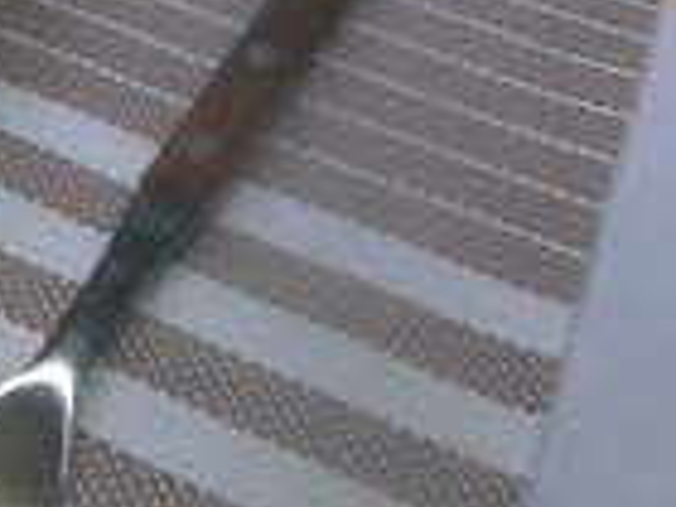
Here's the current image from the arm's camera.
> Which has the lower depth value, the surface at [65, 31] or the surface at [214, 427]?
the surface at [214, 427]
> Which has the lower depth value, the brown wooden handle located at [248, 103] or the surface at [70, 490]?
the surface at [70, 490]
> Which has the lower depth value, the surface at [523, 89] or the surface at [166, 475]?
the surface at [166, 475]
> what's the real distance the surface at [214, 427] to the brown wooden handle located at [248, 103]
around 0.06 m
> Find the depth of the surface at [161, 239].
around 0.18 m
